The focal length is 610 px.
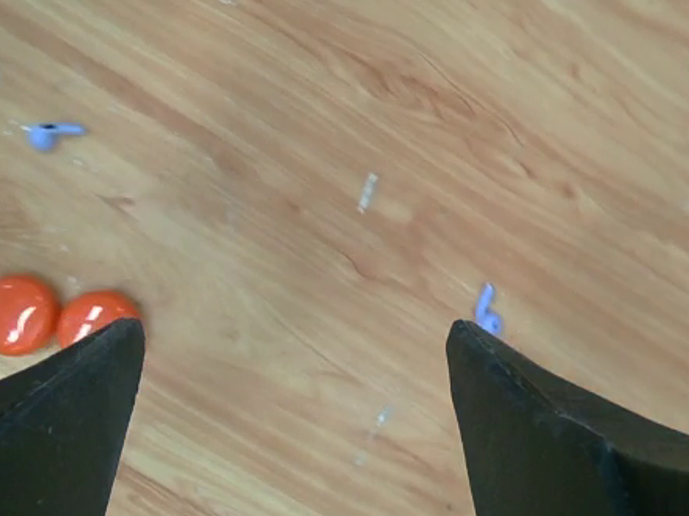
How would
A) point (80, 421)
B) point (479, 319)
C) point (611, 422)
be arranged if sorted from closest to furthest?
point (611, 422), point (80, 421), point (479, 319)

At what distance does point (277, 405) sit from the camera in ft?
1.259

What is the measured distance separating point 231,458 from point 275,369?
2.43 inches

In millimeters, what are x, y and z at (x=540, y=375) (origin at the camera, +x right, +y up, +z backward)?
(35, -21, -109)

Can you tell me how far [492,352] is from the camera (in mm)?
122

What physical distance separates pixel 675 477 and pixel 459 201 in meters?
0.353

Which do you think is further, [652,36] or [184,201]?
[652,36]

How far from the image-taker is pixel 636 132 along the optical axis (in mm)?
420

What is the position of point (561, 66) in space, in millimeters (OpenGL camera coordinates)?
(147, 130, -418)

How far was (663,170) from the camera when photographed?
42.0cm

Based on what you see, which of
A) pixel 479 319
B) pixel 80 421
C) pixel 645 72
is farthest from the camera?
pixel 645 72

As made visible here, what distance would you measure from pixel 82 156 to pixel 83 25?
86 millimetres

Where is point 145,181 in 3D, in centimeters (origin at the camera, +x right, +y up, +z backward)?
(-12.7, 4.9, -38.5)

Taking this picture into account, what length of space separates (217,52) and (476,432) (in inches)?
13.22

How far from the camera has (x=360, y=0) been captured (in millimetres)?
407

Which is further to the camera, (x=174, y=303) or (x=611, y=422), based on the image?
(x=174, y=303)

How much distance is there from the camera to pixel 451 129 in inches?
16.02

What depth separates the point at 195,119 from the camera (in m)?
0.390

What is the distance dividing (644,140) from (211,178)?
0.292m

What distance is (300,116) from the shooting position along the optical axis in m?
0.397

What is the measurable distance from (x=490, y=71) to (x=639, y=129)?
0.110m

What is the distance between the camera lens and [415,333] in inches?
15.57

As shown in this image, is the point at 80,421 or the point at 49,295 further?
the point at 49,295
